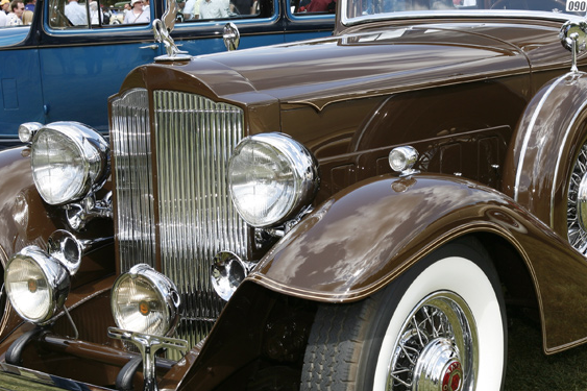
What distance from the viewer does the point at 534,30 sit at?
3.64 m

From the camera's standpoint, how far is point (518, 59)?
11.0 feet

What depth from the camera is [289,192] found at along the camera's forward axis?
8.24 feet

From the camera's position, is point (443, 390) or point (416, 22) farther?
point (416, 22)

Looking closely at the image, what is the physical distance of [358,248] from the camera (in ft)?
7.49

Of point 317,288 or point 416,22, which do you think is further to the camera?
point 416,22

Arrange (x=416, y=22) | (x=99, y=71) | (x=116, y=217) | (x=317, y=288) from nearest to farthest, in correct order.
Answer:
1. (x=317, y=288)
2. (x=116, y=217)
3. (x=416, y=22)
4. (x=99, y=71)

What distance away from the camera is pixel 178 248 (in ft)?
9.50

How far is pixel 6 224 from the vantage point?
3.21m

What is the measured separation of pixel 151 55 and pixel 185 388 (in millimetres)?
5747

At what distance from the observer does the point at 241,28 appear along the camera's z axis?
7699 mm

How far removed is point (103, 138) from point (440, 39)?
1406mm

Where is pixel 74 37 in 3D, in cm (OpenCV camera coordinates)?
(-193, -141, 791)

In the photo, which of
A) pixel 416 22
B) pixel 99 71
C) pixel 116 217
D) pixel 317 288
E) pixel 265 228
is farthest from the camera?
pixel 99 71

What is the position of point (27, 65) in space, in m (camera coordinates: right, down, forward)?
(-2.35, -1.16, 7.97)

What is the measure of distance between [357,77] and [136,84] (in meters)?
0.74

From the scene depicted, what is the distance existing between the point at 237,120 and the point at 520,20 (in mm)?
1695

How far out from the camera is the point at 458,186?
2572mm

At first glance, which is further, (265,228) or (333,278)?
(265,228)

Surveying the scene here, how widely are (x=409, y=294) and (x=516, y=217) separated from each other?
48 centimetres

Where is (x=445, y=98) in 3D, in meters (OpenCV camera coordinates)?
(0.55, -0.35, 3.13)

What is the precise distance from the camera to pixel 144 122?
2930 mm

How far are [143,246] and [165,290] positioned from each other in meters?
0.43
